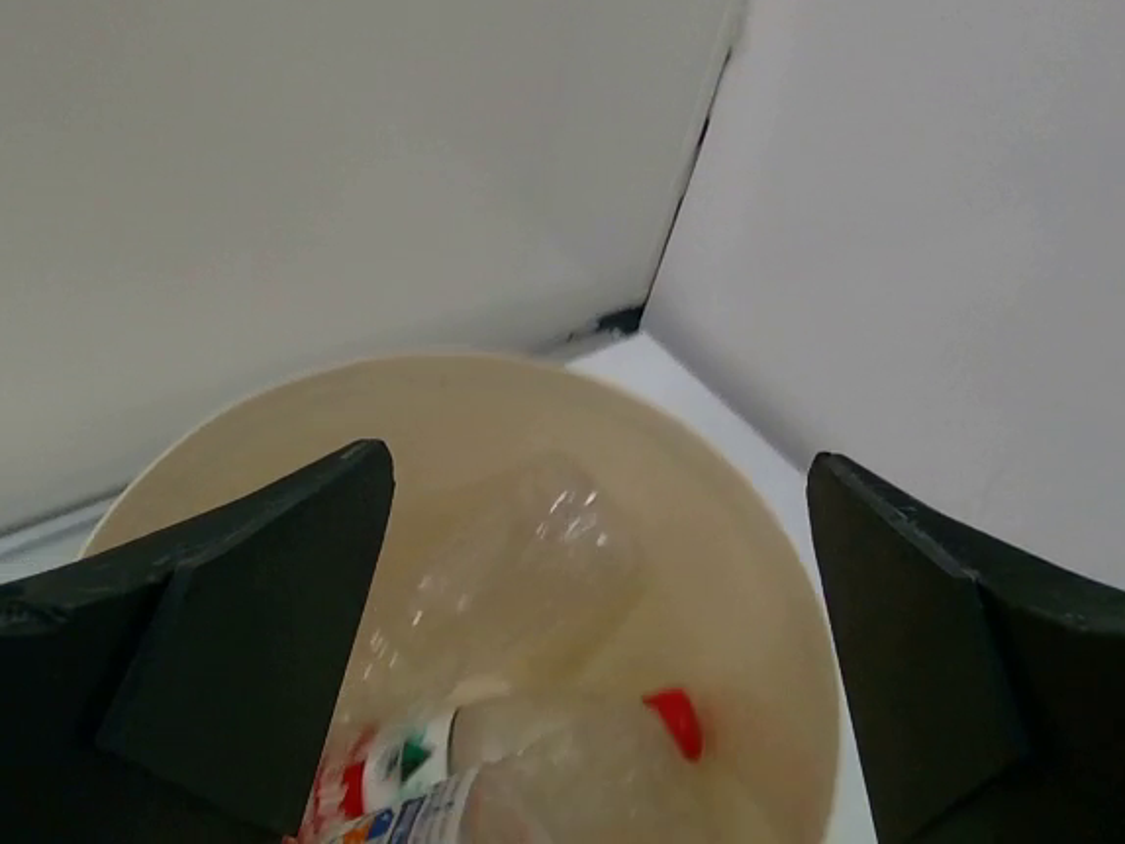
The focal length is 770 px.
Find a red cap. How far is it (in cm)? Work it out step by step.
Location: (673, 723)
Endpoints: (659, 689), (703, 749)
Apparent span = √((703 − 659)² + (749 − 689)²) = 74 px
Physical span ≈ 2.9 cm
Depth = focal length × physical span / apparent span = 770 × 2.9 / 74 = 30.2 cm
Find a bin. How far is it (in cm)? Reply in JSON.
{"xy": [775, 590], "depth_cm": 27.7}
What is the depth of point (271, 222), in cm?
44.0
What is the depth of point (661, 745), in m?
0.307
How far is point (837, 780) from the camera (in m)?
0.221
